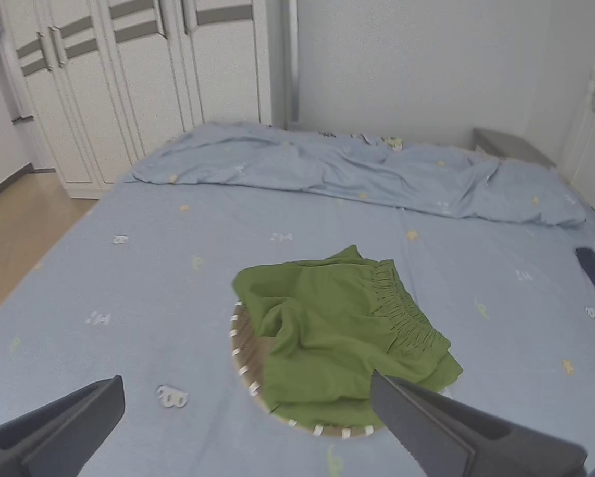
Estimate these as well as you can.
- Range to the surface at (174, 290)?
- Depth: 1.6 ft.
- Range to the surface at (373, 64)?
- Depth: 4.6 ft.
- Range to the surface at (281, 101)?
- Depth: 4.6 ft.
- Range to the surface at (364, 124)?
- Depth: 5.4 ft.
- Range to the surface at (138, 440)?
- Depth: 0.9 ft.
